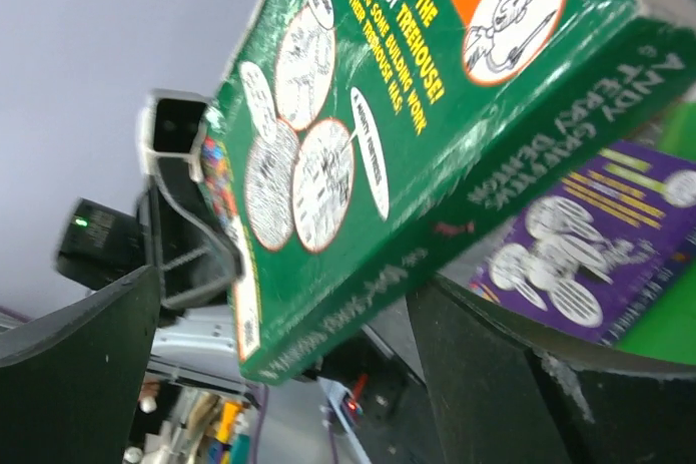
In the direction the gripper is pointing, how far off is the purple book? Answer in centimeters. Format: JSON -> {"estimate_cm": 11.5}
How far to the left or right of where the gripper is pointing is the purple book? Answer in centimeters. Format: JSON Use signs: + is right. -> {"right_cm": 23.3}
